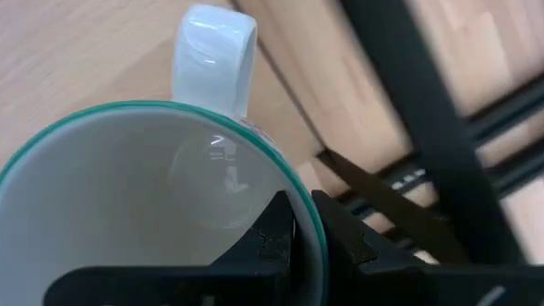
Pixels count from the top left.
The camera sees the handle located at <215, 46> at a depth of 3.1 inches.
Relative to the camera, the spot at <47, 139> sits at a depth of 3.0 inches.
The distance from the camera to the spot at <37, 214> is 3.2 inches.
